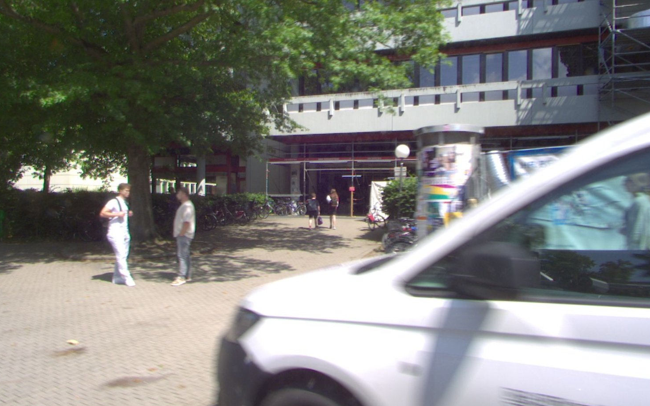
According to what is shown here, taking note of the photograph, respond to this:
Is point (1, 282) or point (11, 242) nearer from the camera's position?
point (1, 282)

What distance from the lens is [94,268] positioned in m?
9.06

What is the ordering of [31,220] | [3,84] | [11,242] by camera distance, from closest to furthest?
1. [3,84]
2. [11,242]
3. [31,220]

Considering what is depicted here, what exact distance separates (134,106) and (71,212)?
910 cm

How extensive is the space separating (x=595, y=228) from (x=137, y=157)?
1199 cm

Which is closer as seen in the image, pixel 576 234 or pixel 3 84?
pixel 576 234

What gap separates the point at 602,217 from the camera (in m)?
1.39

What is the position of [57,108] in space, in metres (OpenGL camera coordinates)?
(-6.47, 2.19, -10.30)

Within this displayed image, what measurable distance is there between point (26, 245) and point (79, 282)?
6.93m

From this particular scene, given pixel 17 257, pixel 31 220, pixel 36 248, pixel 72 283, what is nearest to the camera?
pixel 72 283

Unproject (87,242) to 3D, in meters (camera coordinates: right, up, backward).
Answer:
(-7.81, -1.23, -14.03)

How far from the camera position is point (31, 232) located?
54.2 ft

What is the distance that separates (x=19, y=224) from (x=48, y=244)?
16.0 ft

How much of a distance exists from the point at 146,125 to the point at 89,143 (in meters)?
1.69

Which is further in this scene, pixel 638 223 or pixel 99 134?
pixel 99 134

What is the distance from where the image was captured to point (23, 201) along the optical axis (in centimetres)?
1583

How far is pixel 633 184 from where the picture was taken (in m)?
1.38

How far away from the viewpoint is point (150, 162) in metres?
12.0

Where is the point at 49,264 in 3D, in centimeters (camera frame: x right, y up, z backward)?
(-621, -132, -960)

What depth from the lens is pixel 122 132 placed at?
1121cm

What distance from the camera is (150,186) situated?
1192 cm

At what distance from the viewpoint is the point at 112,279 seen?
26.2 feet

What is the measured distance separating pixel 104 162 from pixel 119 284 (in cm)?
4286
